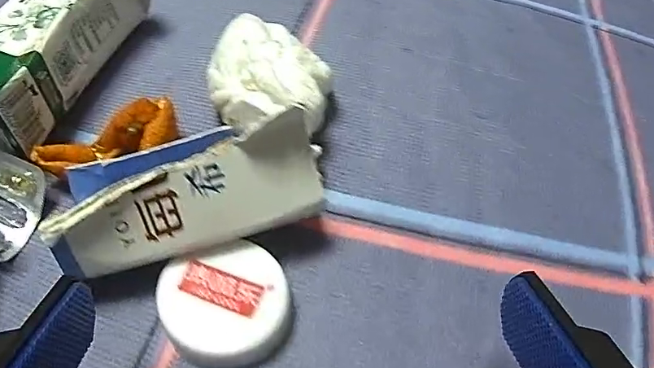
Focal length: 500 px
2 cm of clearance, enough for the white round lid? no
Let me check the distance from the torn box seen at (201, 210) to the white round lid seen at (225, 303). (Unit: centimetres) Digits only. 2.7
Tell me the distance from the viewpoint to the torn box. (Unit: centimetres) Digits only. 13.8
